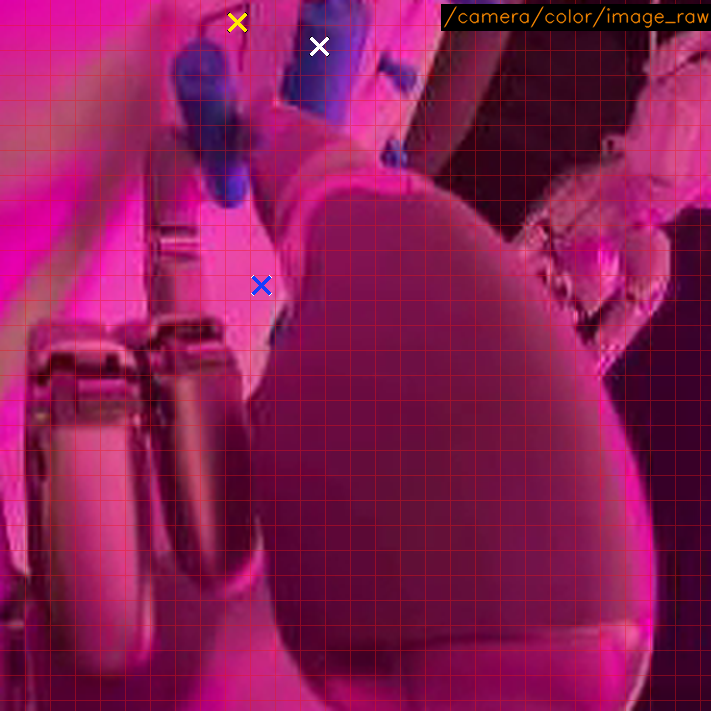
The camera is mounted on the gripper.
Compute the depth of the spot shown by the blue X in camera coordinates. About 27.2cm.
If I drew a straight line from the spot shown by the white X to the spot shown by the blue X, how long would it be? About 15.9cm.
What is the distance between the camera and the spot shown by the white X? About 12.5cm.
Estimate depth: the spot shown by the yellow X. About 10.7cm.
